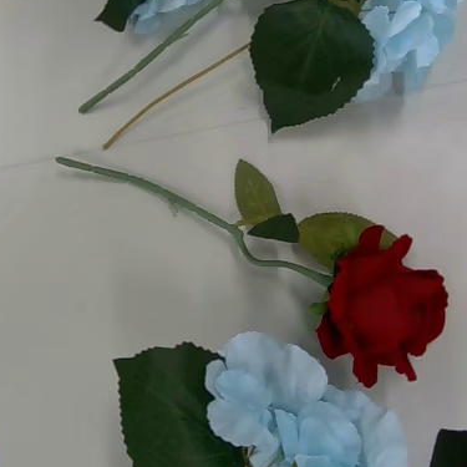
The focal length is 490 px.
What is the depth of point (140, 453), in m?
0.26
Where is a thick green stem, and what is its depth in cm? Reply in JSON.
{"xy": [173, 198], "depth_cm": 38.6}
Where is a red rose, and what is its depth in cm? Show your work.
Pixel: (372, 306)
Opposite edges: (361, 382), (409, 238)
Size in pixels = √((409 − 361)² + (382 − 238)²) = 152 px
Actual size ≈ 8.6 cm
Distance = focal length × actual size / size in pixels = 490 × 8.6 / 152 = 27.7 cm
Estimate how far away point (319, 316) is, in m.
0.34
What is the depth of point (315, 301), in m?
0.34
